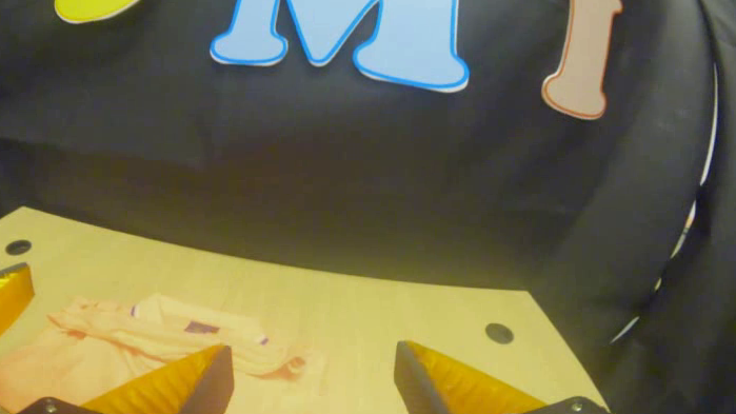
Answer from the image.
Q1. Please compute the straight-line distance between the worktop at pixel (439, 318) and the spot at (393, 86). (Unit: cm)
A1. Somewhere around 38.9 cm.

Q2. Please compute the straight-line distance between the spot at (358, 198) and the spot at (266, 391). (Unit: cm)
A2. Somewhere around 32.0 cm.

Q3. Please compute the straight-line distance between the spot at (81, 310) and the spot at (156, 224). (Unit: cm)
A3. Somewhere around 22.5 cm.

Q4. Please compute the straight-line distance between the spot at (576, 102) and the spot at (336, 162). (Unit: cm)
A4. Somewhere around 39.7 cm.

